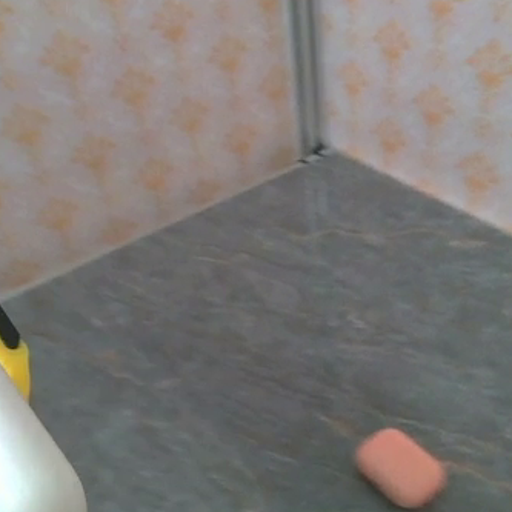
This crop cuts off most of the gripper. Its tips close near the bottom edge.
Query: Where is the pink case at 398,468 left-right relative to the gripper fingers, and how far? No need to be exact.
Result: 13 cm to the right
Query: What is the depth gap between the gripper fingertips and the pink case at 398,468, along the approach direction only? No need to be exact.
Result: 26 cm
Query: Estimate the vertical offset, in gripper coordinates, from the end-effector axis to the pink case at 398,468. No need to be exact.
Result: 24 cm down
